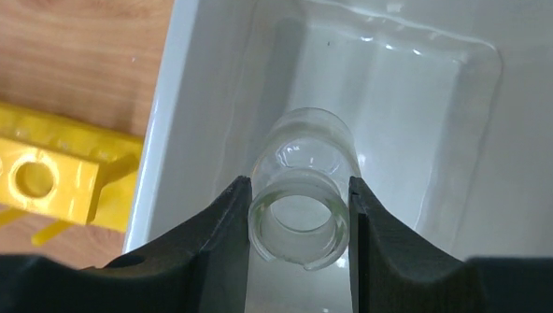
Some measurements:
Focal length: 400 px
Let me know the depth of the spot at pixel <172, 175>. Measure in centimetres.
20.2 cm
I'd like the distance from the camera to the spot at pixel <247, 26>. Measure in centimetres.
26.5 cm
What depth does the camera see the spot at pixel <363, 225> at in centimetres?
9.6 cm
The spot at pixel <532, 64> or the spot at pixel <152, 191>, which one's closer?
The spot at pixel <152, 191>
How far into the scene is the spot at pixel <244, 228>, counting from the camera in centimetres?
12.0 cm
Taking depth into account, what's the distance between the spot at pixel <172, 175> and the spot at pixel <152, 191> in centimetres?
1.5 cm
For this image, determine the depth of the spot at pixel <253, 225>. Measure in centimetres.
13.4 cm
